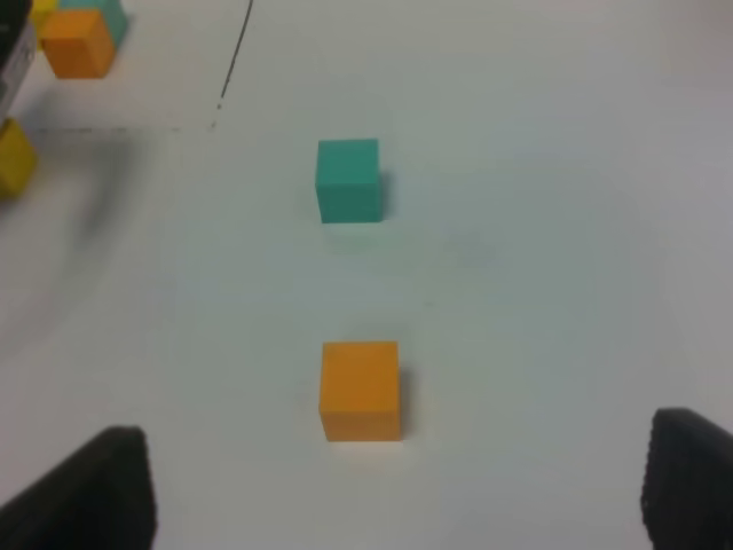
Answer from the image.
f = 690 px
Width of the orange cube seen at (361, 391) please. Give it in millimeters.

41 mm.

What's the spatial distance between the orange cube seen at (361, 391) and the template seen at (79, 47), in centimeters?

40.1 cm.

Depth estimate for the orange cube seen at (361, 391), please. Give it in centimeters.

34.8 cm.

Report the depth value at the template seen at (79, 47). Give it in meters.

0.568 m.

